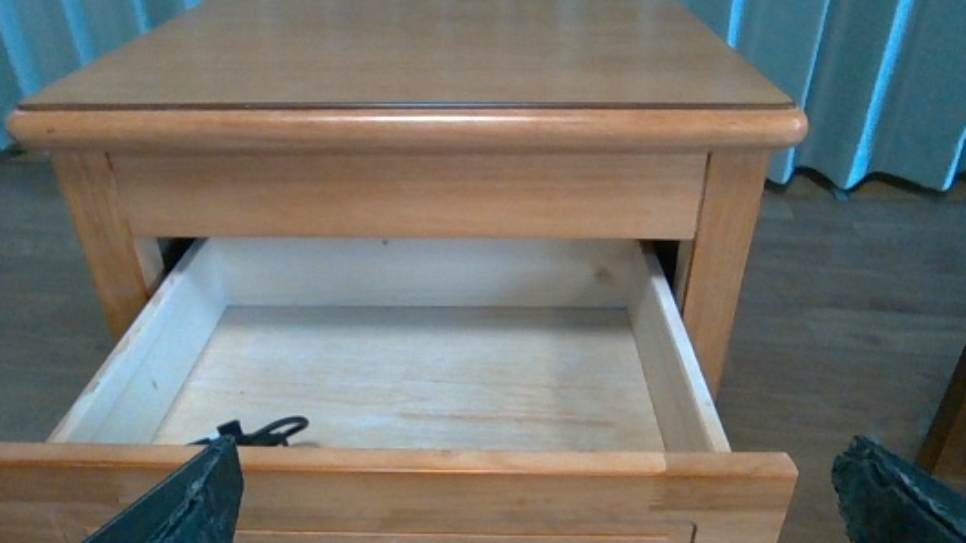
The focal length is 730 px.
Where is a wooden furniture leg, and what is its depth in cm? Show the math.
Position in the image: (711, 259)
Endpoints: (679, 259), (743, 274)
Apparent span = sqrt((743 - 679)^2 + (274 - 259)^2) = 66 px
True span: about 4.4 cm
Depth = focal length * true span / apparent span = 730 * 4.4 / 66 = 48.7 cm
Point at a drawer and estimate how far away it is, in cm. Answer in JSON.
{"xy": [578, 536], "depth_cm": 32.7}
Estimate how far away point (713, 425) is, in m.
0.377
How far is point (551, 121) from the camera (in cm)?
42.3
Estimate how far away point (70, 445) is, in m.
0.325
